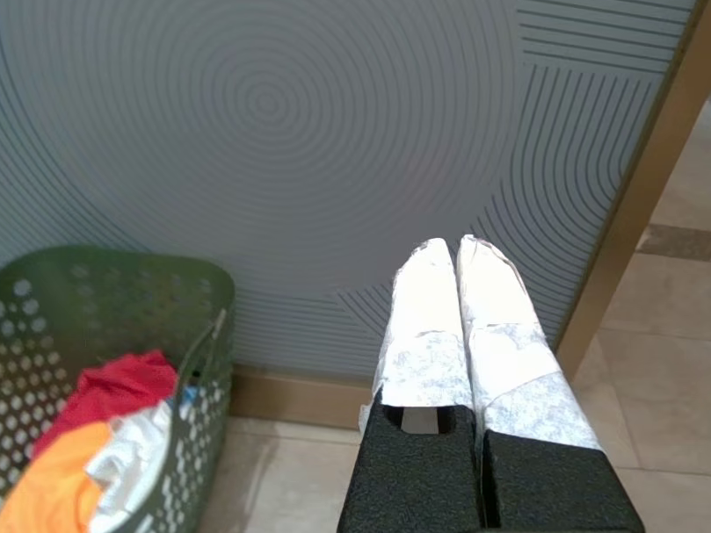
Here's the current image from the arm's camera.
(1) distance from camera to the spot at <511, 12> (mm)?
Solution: 496 millimeters
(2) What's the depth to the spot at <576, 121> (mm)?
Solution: 551 millimeters
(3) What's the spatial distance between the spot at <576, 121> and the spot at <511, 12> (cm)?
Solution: 12.7 centimeters
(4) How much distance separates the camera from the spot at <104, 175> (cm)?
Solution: 67.6 centimeters
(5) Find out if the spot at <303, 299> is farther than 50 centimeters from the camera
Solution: Yes
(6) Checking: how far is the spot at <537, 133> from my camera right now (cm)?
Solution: 56.4 centimeters
